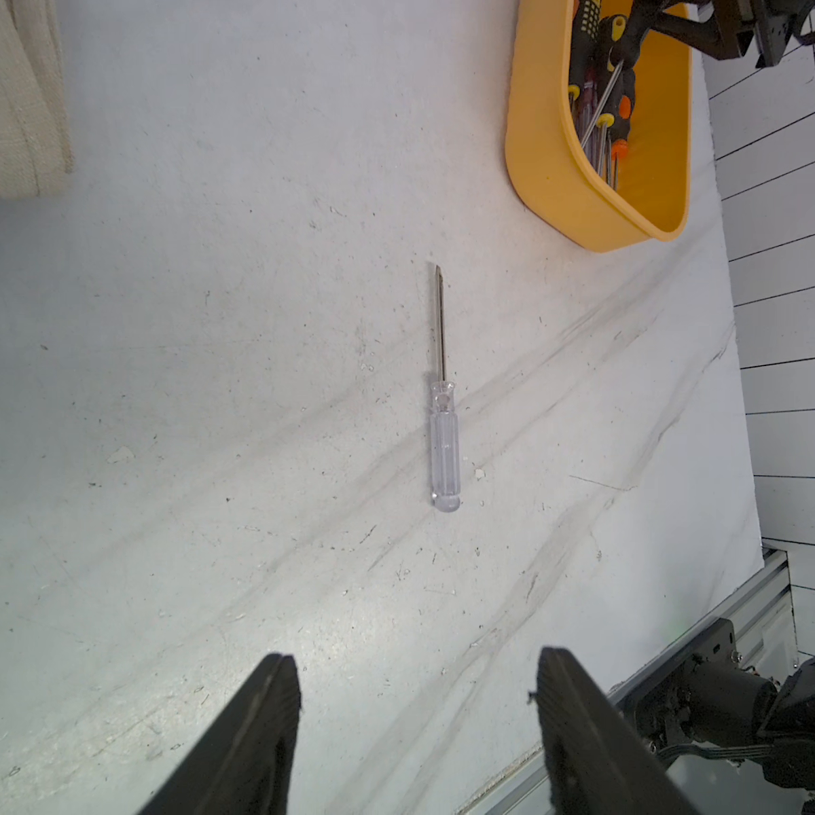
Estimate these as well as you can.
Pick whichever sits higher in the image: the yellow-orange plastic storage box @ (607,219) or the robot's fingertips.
the yellow-orange plastic storage box @ (607,219)
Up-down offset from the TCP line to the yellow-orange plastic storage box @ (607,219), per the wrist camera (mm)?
up 53 mm
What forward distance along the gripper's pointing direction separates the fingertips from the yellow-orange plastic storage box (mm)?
291 mm
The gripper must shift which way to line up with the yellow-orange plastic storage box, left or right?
right
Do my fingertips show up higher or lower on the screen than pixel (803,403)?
lower
